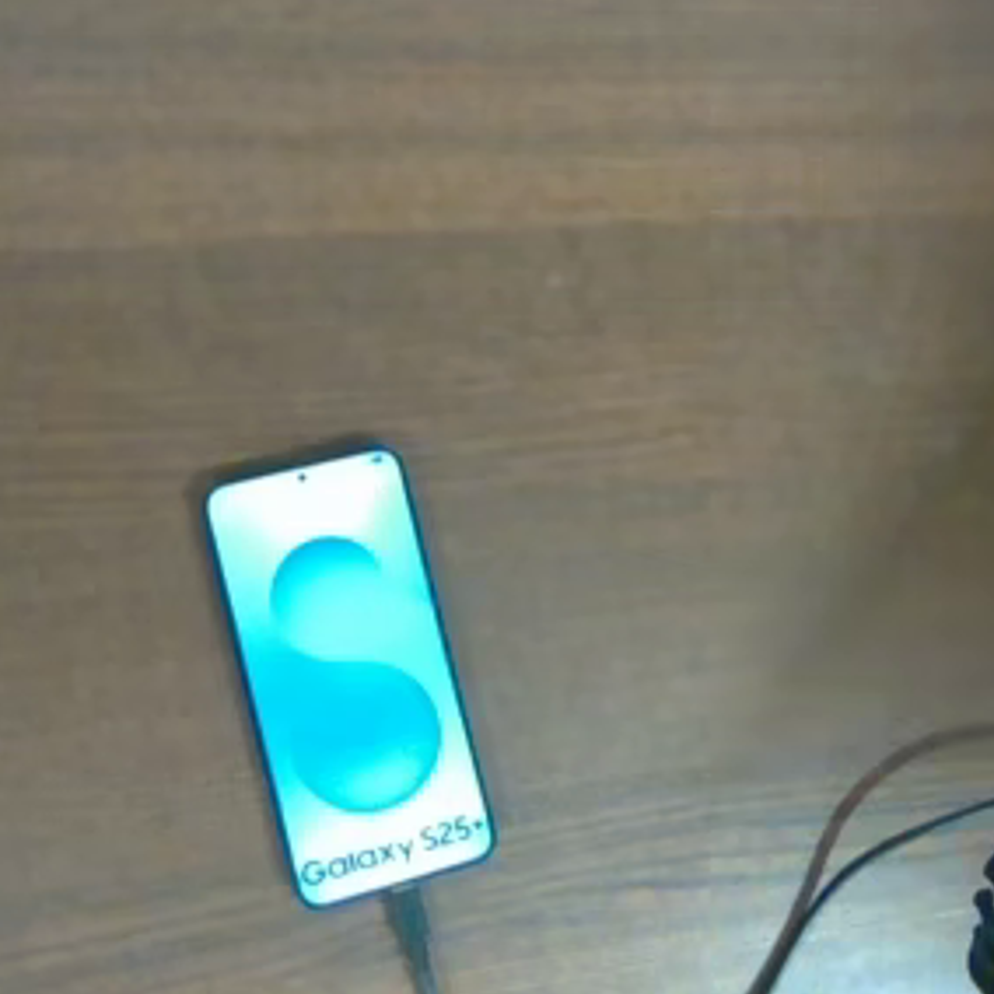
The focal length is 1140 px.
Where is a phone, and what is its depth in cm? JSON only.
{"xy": [313, 523], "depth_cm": 42.0}
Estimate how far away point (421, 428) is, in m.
0.441
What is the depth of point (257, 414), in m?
0.429
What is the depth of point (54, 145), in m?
0.424
